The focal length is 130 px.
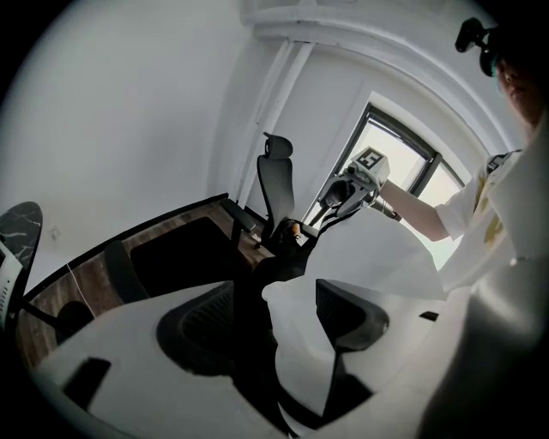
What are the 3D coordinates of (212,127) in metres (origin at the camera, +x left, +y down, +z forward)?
(0.617, -0.901, 1.051)

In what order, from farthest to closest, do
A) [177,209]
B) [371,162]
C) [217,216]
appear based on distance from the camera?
[217,216], [177,209], [371,162]

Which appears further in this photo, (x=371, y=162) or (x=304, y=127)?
(x=304, y=127)

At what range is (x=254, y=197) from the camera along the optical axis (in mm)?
1645

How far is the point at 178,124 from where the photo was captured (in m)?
0.775

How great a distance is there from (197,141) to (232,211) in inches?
36.49

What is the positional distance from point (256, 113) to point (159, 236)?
4.107 feet

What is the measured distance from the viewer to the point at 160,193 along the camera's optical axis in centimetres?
99.7

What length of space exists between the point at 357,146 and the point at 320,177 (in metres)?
0.644

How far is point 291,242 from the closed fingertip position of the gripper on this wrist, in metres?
0.854

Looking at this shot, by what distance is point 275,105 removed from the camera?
36.49 inches

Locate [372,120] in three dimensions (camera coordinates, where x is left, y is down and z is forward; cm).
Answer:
(-106.1, -106.5, 100.2)

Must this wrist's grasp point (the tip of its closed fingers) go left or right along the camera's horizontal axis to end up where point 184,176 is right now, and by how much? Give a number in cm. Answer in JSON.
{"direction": "left", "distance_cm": 92.9}

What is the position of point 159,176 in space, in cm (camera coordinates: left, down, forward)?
(102.0, -37.6, 89.9)

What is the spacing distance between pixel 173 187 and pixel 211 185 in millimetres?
488

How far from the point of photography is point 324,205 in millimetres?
344

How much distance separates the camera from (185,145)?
3.113ft

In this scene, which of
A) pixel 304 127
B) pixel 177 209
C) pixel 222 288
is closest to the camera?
pixel 222 288

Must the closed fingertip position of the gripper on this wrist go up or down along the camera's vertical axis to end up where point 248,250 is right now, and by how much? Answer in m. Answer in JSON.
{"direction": "down", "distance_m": 0.298}

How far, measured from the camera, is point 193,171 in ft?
3.888

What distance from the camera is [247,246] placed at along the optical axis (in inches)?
55.04

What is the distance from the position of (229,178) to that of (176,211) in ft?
2.684

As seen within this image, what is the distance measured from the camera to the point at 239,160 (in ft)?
4.268

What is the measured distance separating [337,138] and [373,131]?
604 millimetres

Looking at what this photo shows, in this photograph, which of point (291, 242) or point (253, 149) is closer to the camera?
point (291, 242)

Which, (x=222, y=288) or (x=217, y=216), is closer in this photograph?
(x=222, y=288)

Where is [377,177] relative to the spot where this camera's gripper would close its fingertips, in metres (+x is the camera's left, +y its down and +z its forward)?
(-0.228, -0.147, 0.137)
